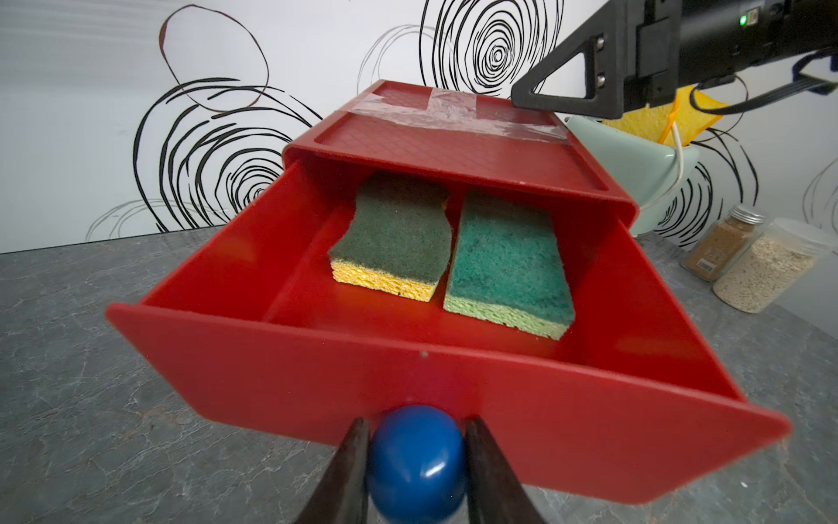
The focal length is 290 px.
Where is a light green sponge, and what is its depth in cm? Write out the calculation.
Location: (507, 284)
Opposite edges: (456, 249), (565, 279)
Apparent size = sqrt((565 - 456)**2 + (279 - 249)**2) = 113 px
Real size ~ 6.7 cm
Distance = focal length * real size / apparent size = 290 * 6.7 / 113 = 17.2 cm
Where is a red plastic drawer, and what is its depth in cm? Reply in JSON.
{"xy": [615, 411], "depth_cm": 8.4}
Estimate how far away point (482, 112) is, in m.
0.252
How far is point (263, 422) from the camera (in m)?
0.113
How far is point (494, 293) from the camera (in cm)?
16.4
